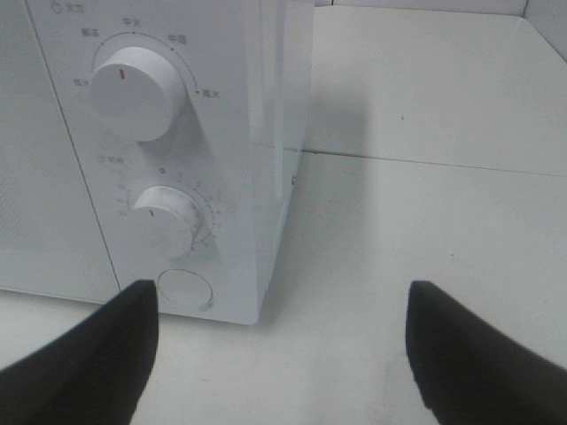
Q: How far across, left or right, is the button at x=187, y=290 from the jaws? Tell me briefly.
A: 5.9 cm to the left or so.
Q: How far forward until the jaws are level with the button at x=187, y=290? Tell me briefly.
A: About 14.3 cm along the axis.
